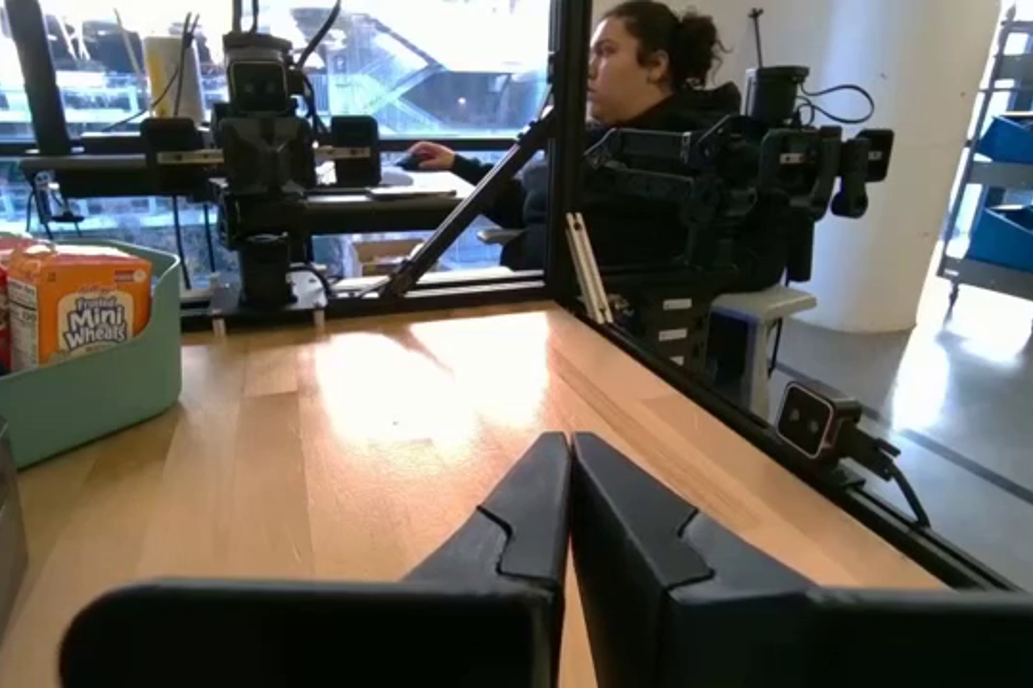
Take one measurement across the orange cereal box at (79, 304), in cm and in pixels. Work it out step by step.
Actual size ≈ 7.7 cm
Edges: (79, 246), (79, 355)
Size in pixels = 355 - 246 = 109 px
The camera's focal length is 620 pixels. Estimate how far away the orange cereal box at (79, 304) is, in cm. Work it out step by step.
Depth = focal length * actual size / size in pixels = 620 * 7.7 / 109 = 43.8 cm
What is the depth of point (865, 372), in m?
2.841
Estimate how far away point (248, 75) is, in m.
0.543
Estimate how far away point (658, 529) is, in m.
0.069
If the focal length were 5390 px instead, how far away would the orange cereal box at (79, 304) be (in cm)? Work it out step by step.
Depth = focal length * actual size / size in pixels = 5390 * 7.7 / 109 = 380.8 cm
